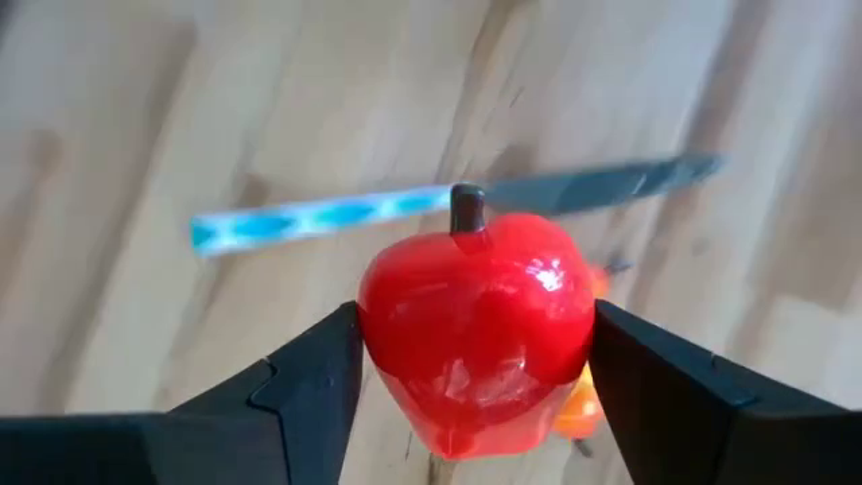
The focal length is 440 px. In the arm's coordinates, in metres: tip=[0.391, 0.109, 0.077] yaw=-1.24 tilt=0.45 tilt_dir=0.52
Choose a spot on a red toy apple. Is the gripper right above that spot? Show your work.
Red toy apple: pixel (477, 291)
Going straight down, the gripper lands at: (481, 316)
Error right in the picture ≈ -0.001 m
Error up in the picture ≈ 0.007 m
Picture right, in the arm's axes = (cos(yaw), sin(yaw)) = (cos(-1.24), sin(-1.24)) = (0.325, -0.946)
Picture up, in the arm's axes = (-sin(yaw), cos(yaw)) = (0.946, 0.325)
Move = error right × picture right + error up × picture up = -0.001 × (0.325, -0.946) + 0.007 × (0.946, 0.325) = (0.006, 0.003) m
Goal = tip + move = (0.391, 0.109) + (0.006, 0.003) = (0.397, 0.112) m
Length of the move = √(0.006² + 0.003²) = 0.007 m
Lined up (within 0.02 m)? 0.007 < 0.02, so yes
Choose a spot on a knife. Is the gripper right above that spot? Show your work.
Knife: pixel (552, 194)
Going straight down, the gripper lands at: (481, 316)
Error right in the picture ≈ 0.030 m
Error up in the picture ≈ 0.046 m
Picture right, in the arm's axes = (cos(yaw), sin(yaw)) = (cos(-1.24), sin(-1.24)) = (0.325, -0.946)
Picture up, in the arm's axes = (-sin(yaw), cos(yaw)) = (0.946, 0.325)
Move = error right × picture right + error up × picture up = 0.030 × (0.325, -0.946) + 0.046 × (0.946, 0.325) = (0.053, -0.013) m
Goal = tip + move = (0.391, 0.109) + (0.053, -0.013) = (0.444, 0.096) m
Length of the move = √(0.053² + (-0.013)²) = 0.055 m
Lined up (within 0.02 m)? 0.055 ≥ 0.02, so no
